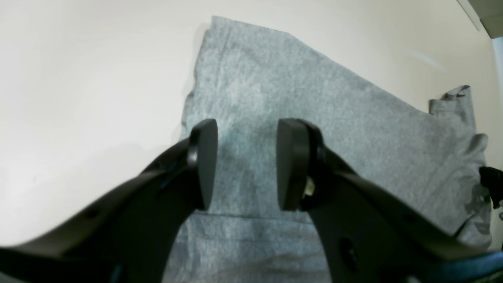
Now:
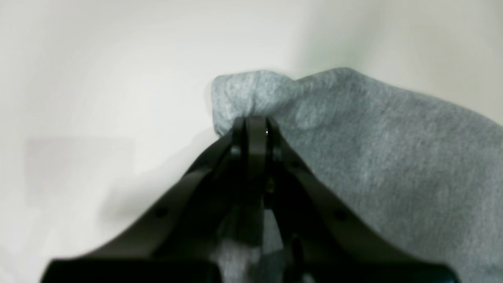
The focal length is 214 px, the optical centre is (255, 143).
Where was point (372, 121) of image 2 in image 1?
[299, 69]
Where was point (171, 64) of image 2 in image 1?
[204, 17]
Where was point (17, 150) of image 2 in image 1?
[121, 37]
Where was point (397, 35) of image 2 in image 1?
[314, 32]
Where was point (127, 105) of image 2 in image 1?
[180, 31]
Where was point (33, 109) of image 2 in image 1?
[132, 20]
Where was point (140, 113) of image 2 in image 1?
[186, 36]
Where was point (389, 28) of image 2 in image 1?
[311, 28]
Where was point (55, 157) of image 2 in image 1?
[141, 45]
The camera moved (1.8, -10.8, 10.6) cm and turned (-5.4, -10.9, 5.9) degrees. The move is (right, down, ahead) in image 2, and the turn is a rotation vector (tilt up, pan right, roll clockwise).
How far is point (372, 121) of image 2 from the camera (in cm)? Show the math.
Same point in image 1: (299, 69)
Lens distortion: small
Without the rotation = (299, 69) rotated by (5.4, 10.9, -5.9) degrees = (336, 34)
Shift in y = 34 - 121 = -87 px
Pixels from centre = 34 - 143 = -109 px
Depth = (focal length · move down - pixels from centre · move ahead) / shift = (214 · (-10.8) - (-109) · 10.6) / (-87) = (-2311.2 - (-1155.4)) / (-87) = -1155.8 / (-87) = 13.3 cm
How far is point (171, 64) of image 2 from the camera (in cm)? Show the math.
Same point in image 1: (204, 17)
Lens distortion: small
Without the rotation = (204, 17) rotated by (5.4, 10.9, -5.9) degrees = (230, -3)
Shift in y = -3 - 64 = -67 px
Pixels from centre = -3 - 143 = -146 px
Depth = (focal length · move down - pixels from centre · move ahead) / shift = (214 · (-10.8) - (-146) · 10.6) / (-67) = (-2311.2 - (-1547.6)) / (-67) = -763.6 / (-67) = 11.4 cm
